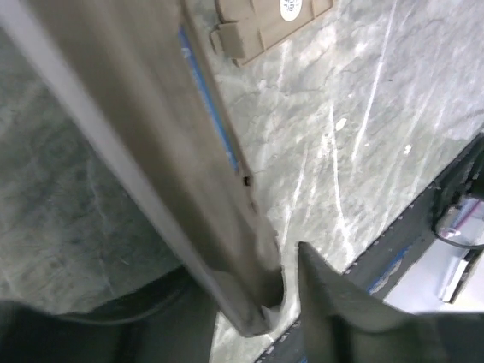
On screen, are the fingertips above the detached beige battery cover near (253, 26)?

No

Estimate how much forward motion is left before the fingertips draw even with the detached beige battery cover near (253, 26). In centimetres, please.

Roughly 4 centimetres

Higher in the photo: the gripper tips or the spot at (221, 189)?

The spot at (221, 189)

